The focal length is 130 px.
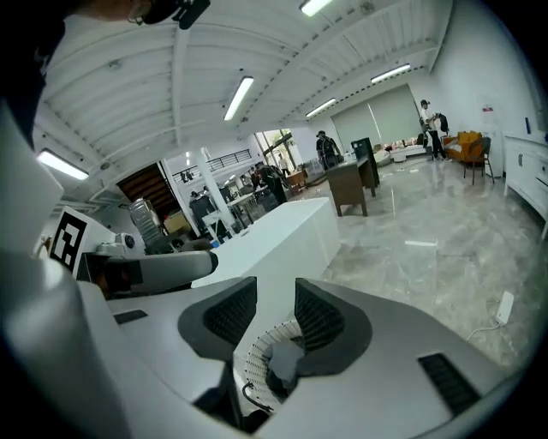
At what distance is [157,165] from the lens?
2830mm

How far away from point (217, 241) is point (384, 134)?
593.9 centimetres

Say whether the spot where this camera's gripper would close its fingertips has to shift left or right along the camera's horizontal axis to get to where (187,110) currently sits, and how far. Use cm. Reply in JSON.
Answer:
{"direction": "left", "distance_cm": 171.1}

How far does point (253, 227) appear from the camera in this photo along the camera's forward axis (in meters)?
1.411

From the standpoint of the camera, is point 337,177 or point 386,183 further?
point 386,183

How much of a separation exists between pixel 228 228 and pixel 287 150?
3958 mm

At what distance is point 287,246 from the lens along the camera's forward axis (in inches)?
34.60

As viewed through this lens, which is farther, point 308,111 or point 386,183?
point 308,111

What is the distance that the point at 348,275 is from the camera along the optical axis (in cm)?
97.6

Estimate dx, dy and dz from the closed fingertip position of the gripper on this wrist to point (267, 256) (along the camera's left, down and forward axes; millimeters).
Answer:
(42, 202, 677)

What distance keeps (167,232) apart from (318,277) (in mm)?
3700

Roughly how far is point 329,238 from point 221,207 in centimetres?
294.5

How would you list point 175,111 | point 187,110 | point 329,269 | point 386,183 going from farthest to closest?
point 386,183, point 187,110, point 175,111, point 329,269

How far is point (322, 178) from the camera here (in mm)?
4961

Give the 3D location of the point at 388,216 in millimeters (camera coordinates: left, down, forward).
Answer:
(-1465, 12, 1387)

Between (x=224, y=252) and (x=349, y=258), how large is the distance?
1.174 metres

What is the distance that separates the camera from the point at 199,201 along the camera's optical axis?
328.5 cm

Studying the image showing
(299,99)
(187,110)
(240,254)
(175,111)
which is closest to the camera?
(240,254)

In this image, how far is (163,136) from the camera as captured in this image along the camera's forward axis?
7.156 ft

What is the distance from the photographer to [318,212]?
43.57 inches

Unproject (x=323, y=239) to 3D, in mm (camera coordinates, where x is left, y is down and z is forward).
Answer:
(-434, 219, 1137)

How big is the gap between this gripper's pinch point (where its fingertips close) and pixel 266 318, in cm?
92.9

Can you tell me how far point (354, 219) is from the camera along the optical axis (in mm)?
1722

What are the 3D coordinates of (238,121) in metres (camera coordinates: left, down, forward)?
(1.083, -2.750, 3.250)

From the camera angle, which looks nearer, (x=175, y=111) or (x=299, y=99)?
(x=175, y=111)

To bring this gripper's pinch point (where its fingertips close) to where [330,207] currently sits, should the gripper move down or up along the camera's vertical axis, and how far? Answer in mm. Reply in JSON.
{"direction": "up", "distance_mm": 129}

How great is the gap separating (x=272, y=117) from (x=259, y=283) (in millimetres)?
4799
